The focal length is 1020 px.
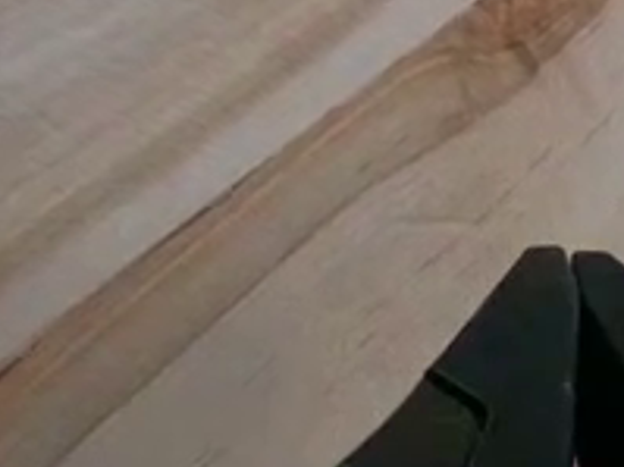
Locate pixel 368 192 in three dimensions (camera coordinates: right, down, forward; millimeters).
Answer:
(8, -6, 137)

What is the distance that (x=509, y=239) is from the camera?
6.05 inches

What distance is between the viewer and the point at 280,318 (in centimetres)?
12.9

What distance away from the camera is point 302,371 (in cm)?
13.2

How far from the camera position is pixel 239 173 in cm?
12.5

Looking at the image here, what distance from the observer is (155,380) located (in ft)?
0.393

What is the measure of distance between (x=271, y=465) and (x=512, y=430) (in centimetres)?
6.6

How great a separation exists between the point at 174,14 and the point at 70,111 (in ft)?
0.054

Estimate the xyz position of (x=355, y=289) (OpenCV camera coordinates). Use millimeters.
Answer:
(6, 7, 136)

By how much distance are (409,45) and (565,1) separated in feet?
0.118

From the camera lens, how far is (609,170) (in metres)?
0.168

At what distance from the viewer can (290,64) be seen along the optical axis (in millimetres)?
128

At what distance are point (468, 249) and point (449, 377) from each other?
0.075 metres

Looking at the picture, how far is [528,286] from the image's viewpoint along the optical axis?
0.093m

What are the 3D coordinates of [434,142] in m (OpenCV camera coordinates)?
(0.018, -0.013, 0.143)

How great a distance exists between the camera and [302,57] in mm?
130

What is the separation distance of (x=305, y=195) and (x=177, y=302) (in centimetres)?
2.1

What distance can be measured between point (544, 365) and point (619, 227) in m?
0.100
